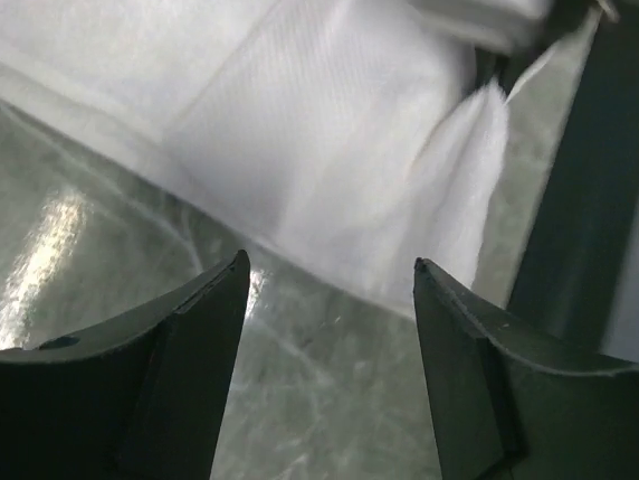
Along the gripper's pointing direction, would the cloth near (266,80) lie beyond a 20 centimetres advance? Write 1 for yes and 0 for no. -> 0
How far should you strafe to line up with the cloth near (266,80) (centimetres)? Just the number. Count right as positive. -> -3.8
